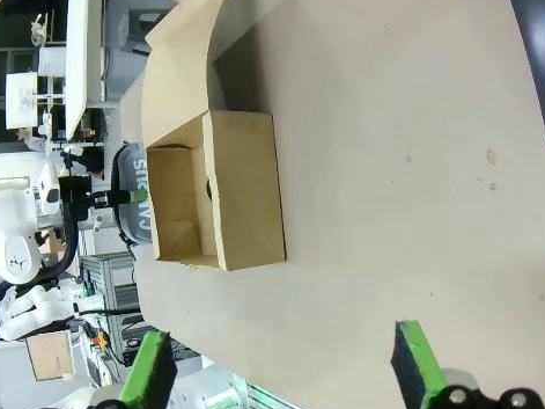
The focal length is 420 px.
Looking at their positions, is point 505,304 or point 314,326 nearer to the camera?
point 505,304

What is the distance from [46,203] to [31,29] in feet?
19.242

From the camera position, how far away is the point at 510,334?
269 mm

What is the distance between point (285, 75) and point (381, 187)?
189 millimetres

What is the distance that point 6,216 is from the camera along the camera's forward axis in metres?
0.664

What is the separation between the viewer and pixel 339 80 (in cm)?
40.0

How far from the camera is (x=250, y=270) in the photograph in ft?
1.890

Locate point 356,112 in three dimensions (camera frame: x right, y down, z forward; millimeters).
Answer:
(81, -88, 387)

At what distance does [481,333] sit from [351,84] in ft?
0.835

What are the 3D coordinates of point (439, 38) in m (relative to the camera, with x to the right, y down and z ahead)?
(0.135, -0.135, 0.302)

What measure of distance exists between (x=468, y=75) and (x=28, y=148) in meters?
6.100

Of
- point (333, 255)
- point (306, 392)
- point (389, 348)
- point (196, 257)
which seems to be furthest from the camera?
point (196, 257)

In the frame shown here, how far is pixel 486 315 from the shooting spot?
0.288m

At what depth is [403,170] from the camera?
1.141 ft

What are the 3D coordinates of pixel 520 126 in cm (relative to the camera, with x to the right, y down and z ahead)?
(17.5, -5.6, 25.5)

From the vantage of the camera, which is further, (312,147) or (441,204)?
(312,147)

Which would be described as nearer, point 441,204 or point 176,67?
point 441,204

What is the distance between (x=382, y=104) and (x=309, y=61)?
115 millimetres

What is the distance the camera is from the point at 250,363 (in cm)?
59.9

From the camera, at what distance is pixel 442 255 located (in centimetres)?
32.0

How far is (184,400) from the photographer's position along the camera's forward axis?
859 millimetres

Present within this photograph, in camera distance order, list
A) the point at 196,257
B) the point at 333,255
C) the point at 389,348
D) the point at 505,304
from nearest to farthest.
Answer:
the point at 505,304, the point at 389,348, the point at 333,255, the point at 196,257

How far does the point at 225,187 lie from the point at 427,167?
226mm
